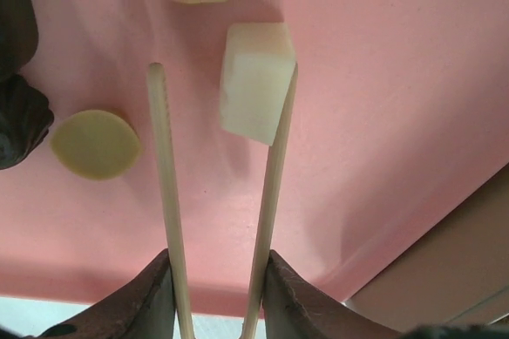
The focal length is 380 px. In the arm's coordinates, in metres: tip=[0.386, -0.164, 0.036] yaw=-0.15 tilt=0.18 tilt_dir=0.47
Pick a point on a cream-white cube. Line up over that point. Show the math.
Cream-white cube: pixel (255, 80)
Spot straight below the gripper: (212, 216)
Gap right in the picture ≈ 0.010 m
Gap up in the picture ≈ 0.072 m
Picture right, in the arm's axes = (cos(yaw), sin(yaw)) = (cos(-0.15), sin(-0.15)) = (0.989, -0.149)
Picture up, in the arm's axes = (-sin(yaw), cos(yaw)) = (0.149, 0.989)
Move = gap right · picture right + gap up · picture up = 0.010 · (0.989, -0.149) + 0.072 · (0.149, 0.989) = (0.021, 0.070) m
New position = tip + move = (0.386, -0.164) + (0.021, 0.070) = (0.407, -0.094) m
Length of the move = √(0.021² + 0.070²) = 0.073 m
Already lined up (within 0.02 m)? 0.073 ≥ 0.02, so no
